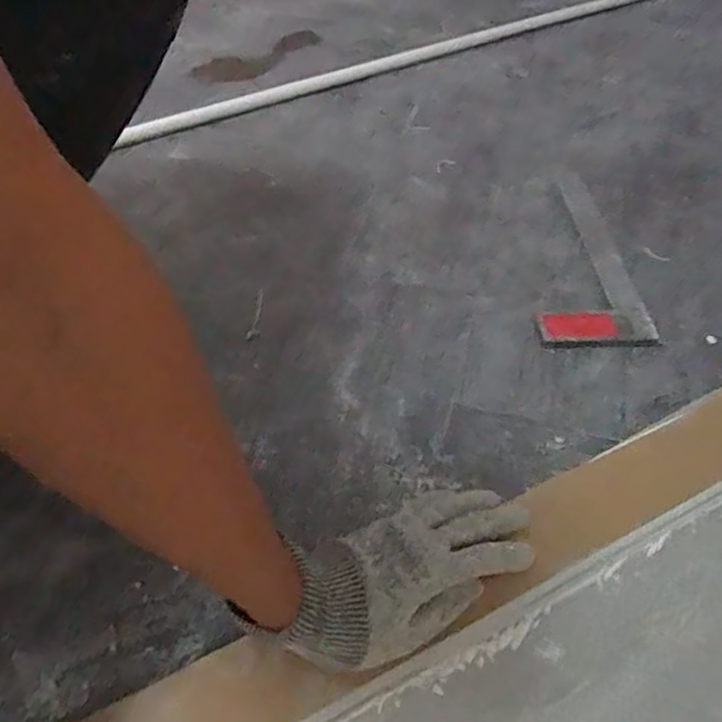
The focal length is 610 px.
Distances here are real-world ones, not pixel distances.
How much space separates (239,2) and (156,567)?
1096 mm

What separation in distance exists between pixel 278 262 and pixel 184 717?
45.4 cm

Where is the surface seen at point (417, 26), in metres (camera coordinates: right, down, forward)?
(0.108, -0.639, 1.162)

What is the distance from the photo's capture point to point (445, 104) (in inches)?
37.05

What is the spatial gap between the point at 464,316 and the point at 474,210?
0.195 metres

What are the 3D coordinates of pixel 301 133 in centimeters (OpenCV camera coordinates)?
(-8.7, -33.3, 89.3)

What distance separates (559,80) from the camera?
0.993 meters

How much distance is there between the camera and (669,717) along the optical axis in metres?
0.414

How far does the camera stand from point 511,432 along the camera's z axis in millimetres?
557

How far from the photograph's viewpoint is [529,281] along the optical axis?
686 millimetres

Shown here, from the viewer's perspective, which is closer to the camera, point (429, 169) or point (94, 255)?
point (94, 255)

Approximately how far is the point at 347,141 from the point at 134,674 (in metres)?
0.712

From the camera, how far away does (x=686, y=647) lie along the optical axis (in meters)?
0.443

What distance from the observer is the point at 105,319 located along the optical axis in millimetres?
212

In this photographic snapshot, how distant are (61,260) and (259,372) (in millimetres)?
396

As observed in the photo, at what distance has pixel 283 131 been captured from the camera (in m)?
0.895

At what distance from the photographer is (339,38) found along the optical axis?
3.585ft

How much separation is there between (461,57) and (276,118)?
36.1 centimetres

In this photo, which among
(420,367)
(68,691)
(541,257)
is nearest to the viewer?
(68,691)

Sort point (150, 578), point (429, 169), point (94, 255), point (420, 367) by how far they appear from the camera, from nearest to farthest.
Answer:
1. point (94, 255)
2. point (150, 578)
3. point (420, 367)
4. point (429, 169)

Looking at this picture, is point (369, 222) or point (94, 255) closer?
point (94, 255)

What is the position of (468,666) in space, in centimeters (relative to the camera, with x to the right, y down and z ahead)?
(7.5, 21.3, 42.7)
